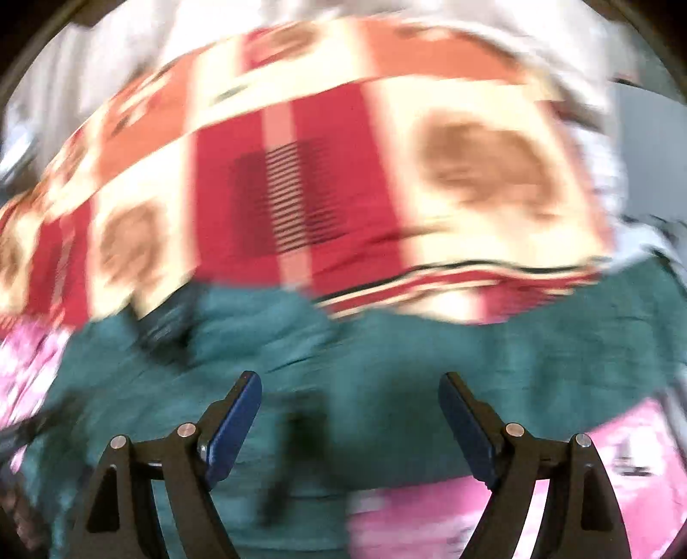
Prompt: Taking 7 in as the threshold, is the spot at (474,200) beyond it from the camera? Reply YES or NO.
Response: YES

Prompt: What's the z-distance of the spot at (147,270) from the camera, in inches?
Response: 11.6 in

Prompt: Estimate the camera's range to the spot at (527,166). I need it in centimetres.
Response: 23.4 cm

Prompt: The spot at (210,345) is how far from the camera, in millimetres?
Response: 269 mm

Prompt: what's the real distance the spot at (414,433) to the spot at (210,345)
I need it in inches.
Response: 9.0 in

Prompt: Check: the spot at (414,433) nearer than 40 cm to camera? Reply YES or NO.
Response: YES

